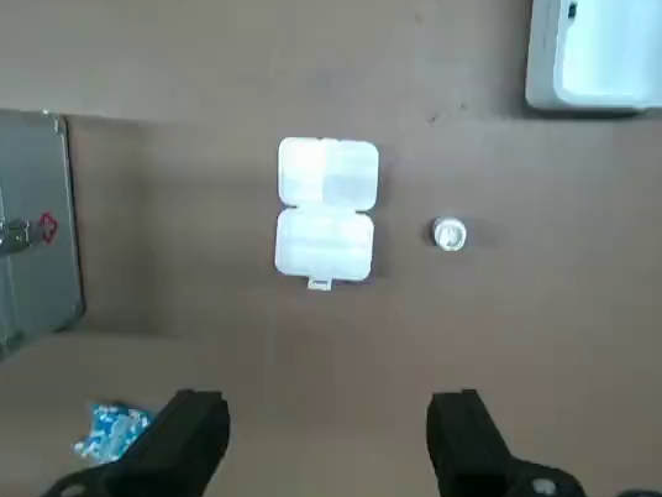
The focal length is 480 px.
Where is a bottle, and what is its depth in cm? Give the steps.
Position in the image: (450, 234)
Endpoints: (430, 234), (466, 234)
Apparent size = 466 - 430 = 36 px
Real size ≈ 3.8 cm
Depth = focal length · real size / apparent size = 480 · 3.8 / 36 = 50.7 cm
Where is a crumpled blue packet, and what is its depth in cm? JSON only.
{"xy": [109, 429], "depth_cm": 61.2}
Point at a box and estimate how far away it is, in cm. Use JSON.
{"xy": [325, 209], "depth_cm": 53.9}
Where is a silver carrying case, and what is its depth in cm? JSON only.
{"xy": [16, 234], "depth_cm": 47.1}
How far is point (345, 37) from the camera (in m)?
0.510
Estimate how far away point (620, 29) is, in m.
0.480
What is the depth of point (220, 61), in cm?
52.5
